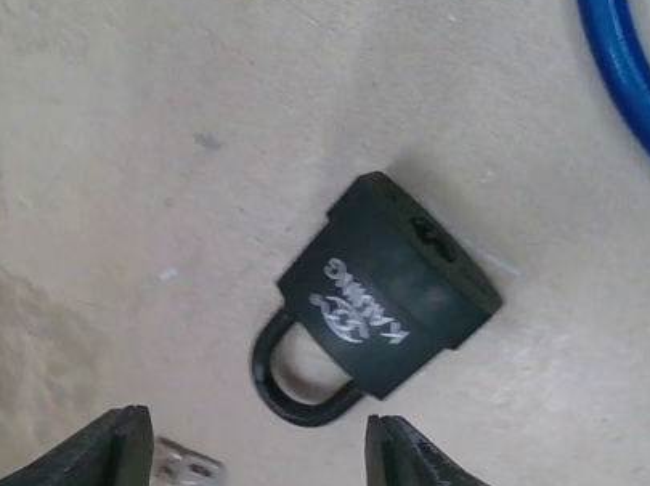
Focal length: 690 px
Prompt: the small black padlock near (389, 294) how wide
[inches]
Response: 1.9in

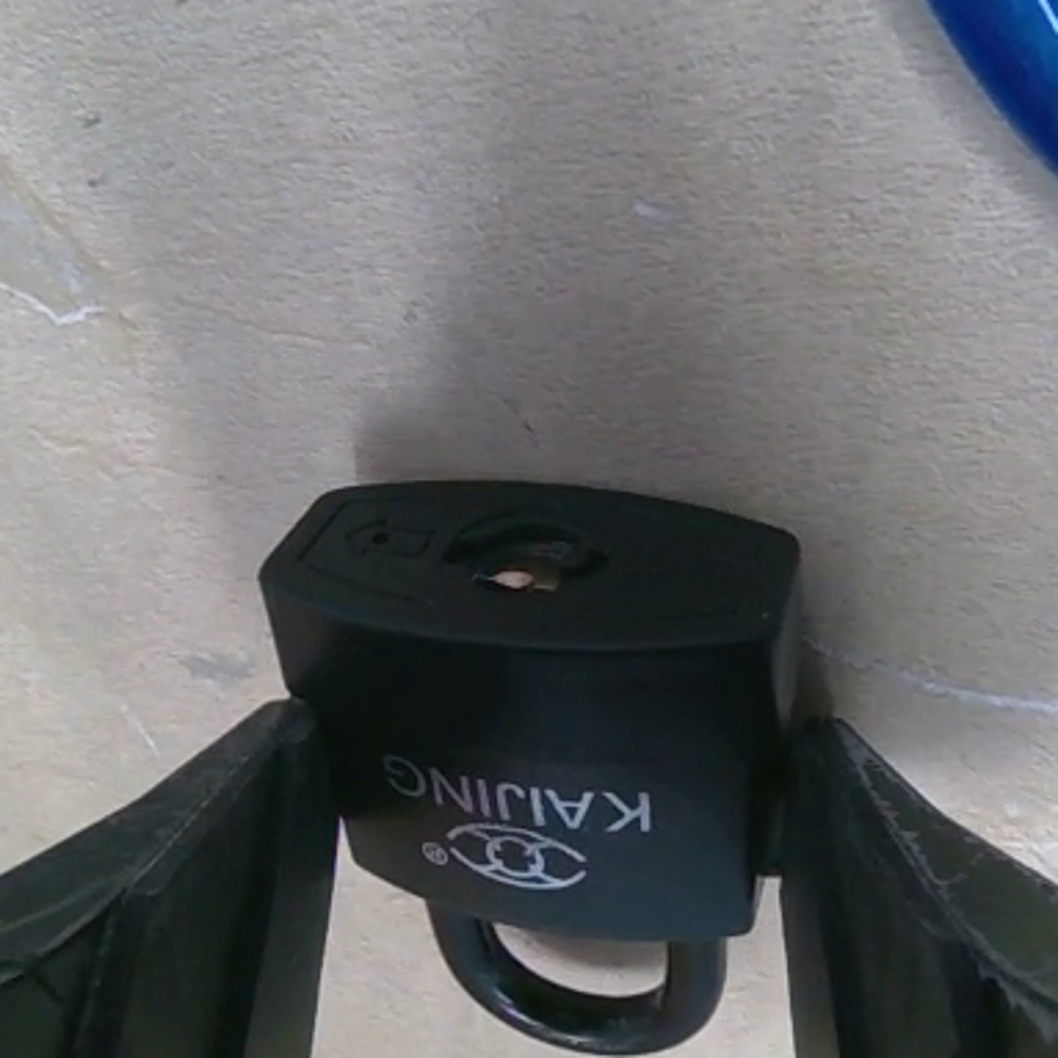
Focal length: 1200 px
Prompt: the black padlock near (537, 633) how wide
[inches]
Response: 2.0in

